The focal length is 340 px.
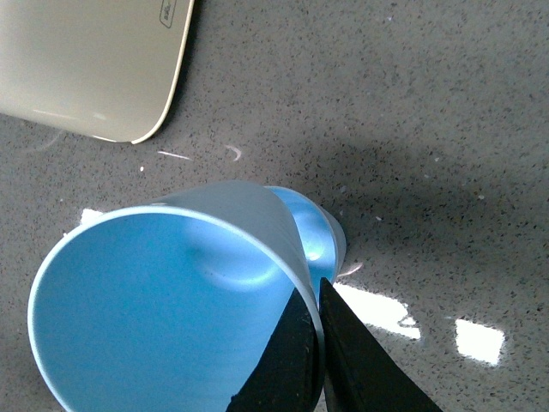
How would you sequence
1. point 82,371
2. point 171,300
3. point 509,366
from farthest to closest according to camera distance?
point 509,366, point 171,300, point 82,371

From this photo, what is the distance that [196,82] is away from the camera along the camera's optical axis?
313 millimetres

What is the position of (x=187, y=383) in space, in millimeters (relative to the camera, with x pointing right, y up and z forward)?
(-31, -61, 119)

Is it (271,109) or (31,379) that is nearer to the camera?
(271,109)

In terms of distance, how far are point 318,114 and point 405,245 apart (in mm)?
119

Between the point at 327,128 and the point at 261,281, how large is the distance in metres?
0.142

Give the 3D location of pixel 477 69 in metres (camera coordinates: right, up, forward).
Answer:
(0.136, 0.095, 0.228)

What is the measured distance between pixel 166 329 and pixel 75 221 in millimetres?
291

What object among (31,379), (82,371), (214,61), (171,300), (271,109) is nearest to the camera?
(82,371)

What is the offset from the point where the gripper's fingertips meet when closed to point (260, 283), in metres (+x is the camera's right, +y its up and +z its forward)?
(-0.016, -0.016, 0.077)

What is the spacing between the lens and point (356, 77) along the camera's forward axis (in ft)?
0.847

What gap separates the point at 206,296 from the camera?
0.539ft

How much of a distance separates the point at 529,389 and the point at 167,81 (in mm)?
346

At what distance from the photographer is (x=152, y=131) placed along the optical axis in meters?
0.310

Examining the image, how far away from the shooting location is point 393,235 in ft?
0.804

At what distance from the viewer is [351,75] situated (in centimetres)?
25.9

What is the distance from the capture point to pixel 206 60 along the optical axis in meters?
0.309

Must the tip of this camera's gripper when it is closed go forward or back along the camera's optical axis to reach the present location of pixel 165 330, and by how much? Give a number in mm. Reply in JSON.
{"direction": "forward", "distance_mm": 33}

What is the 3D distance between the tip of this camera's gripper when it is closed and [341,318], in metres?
0.022

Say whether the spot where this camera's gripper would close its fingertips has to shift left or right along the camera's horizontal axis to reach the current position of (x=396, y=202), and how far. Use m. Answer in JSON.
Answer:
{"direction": "right", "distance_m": 0.079}

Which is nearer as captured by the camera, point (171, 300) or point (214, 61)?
point (171, 300)

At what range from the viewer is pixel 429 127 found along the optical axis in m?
0.238

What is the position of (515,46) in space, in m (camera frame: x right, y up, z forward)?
(0.156, 0.106, 0.220)

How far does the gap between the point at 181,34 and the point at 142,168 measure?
12.8cm

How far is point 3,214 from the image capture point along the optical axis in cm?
41.4

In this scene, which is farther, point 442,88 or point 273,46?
point 273,46

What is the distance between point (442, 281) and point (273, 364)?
203mm
